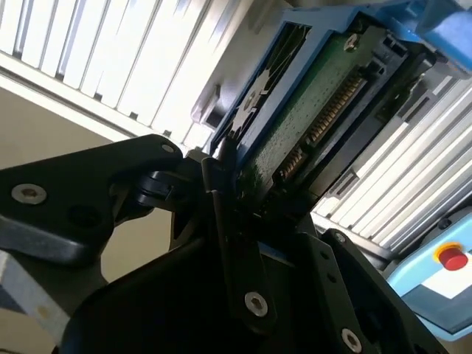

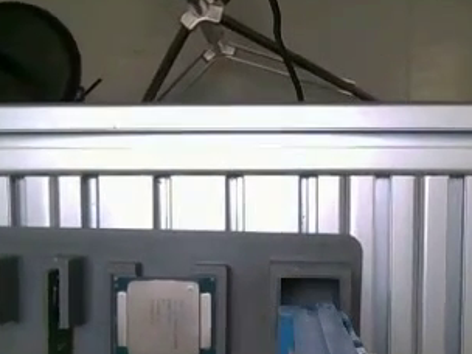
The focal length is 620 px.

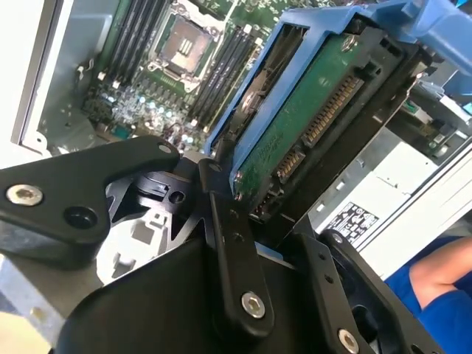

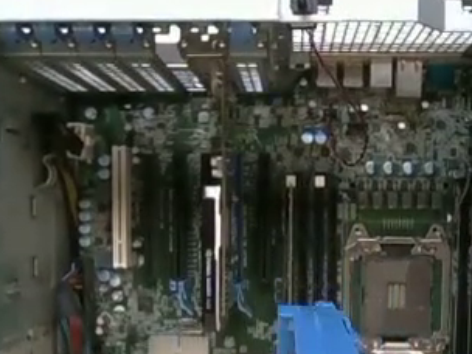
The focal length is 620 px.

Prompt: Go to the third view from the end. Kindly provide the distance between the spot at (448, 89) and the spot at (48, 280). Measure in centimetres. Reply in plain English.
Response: Somewhere around 99.8 cm.

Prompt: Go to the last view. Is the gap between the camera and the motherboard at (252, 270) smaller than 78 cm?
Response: yes

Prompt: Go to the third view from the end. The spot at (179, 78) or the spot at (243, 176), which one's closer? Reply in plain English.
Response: the spot at (243, 176)

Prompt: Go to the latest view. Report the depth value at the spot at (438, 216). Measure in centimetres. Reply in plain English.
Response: Estimated at 43.3 cm.

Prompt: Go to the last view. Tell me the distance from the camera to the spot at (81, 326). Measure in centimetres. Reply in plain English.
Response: The camera is 38.2 cm from the spot at (81, 326).

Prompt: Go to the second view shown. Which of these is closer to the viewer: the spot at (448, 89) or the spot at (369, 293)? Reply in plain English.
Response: The spot at (369, 293).

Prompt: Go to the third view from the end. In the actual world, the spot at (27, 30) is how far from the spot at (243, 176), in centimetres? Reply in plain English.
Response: They're about 97.6 cm apart.

